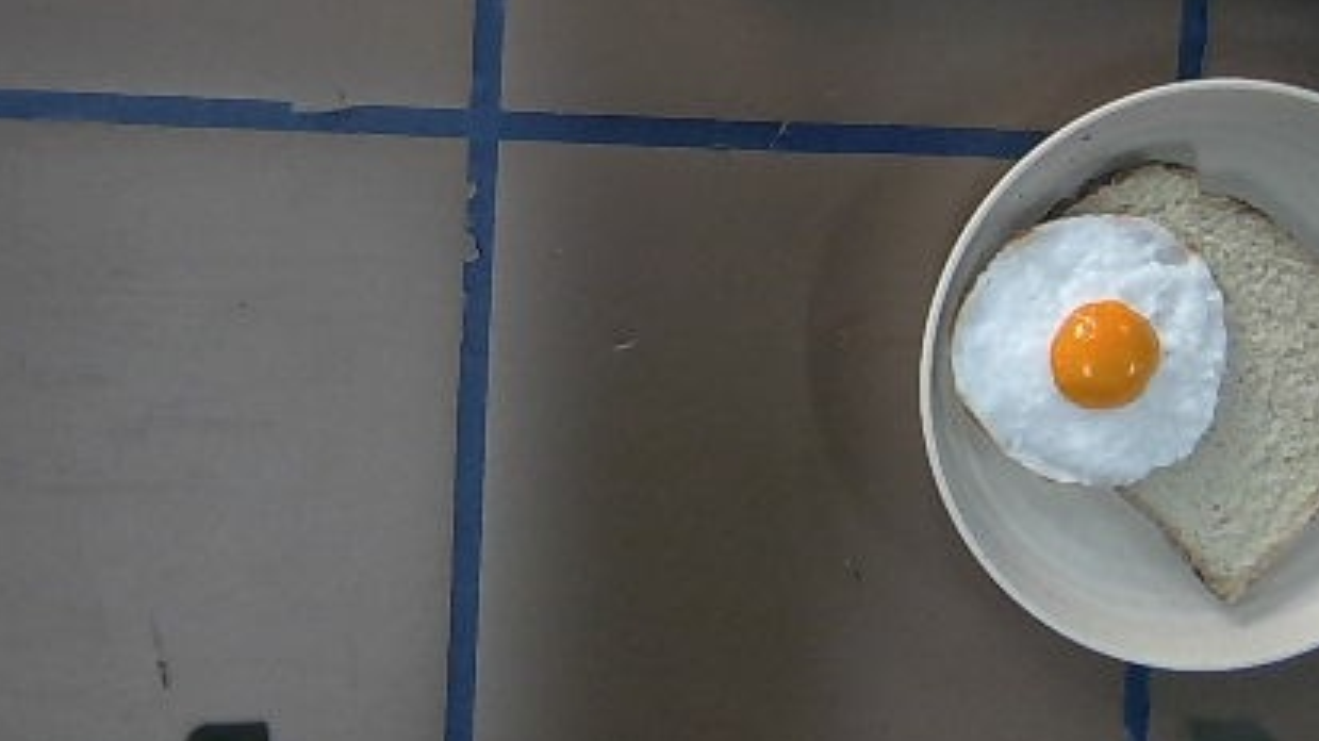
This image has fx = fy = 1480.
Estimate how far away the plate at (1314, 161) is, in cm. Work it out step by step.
Physical size ~ 20.1 cm
Opposite edges: (1213, 81), (1213, 669)
Apparent size = 669 - 81 = 588 px
Distance = focal length * physical size / apparent size = 1480 * 20.1 / 588 = 50.6 cm
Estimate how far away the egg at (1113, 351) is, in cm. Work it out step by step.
Physical size ~ 9.1 cm
Opposite edges: (953, 351), (1224, 351)
Apparent size = 1224 - 953 = 271 px
Distance = focal length * physical size / apparent size = 1480 * 9.1 / 271 = 49.7 cm
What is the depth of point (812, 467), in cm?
51.6
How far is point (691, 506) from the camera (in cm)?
51.5
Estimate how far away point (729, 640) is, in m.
0.521
